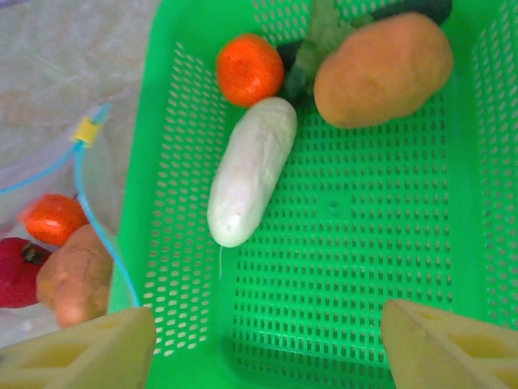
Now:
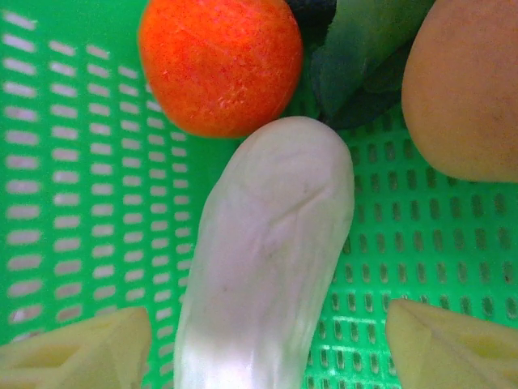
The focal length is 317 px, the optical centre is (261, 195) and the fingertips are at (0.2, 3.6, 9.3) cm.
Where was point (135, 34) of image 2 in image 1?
[214, 56]
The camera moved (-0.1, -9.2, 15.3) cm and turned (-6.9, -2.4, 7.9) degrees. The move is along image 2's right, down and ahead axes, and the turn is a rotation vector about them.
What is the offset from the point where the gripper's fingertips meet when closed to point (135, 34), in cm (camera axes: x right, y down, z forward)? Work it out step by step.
Same point in image 1: (214, 56)
Lens distortion: small
With the camera's turn undone = (214, 56) rotated by (6.9, 2.4, -7.9) degrees = (203, 17)
Parallax in x = 203 − 135 = 68 px
Pixels from centre = 203 − 261 = -58 px
Depth = (focal length × move right − pixels from centre × move ahead) ÷ parallax = (317 × (-0.1) − (-58) × 15.3) ÷ 68 = (-31.7 − (-887.4)) ÷ 68 = 855.7 ÷ 68 = 12.6 cm
Right of the camera = (x − centre x) × depth ÷ focal length = (135 − 261) × 12.6 ÷ 317 = -5.0 cm
Down from the camera = (y − centre y) × depth ÷ focal length = (34 − 195) × 12.6 ÷ 317 = -6.4 cm
Offset = (right, down, depth) − fingertips = (-5.0, -6.4, 12.6) − (0.2, 3.6, 9.3) = (-5.2, -10.0, 3.3) cm
Would closing now pinch that exact spot? no
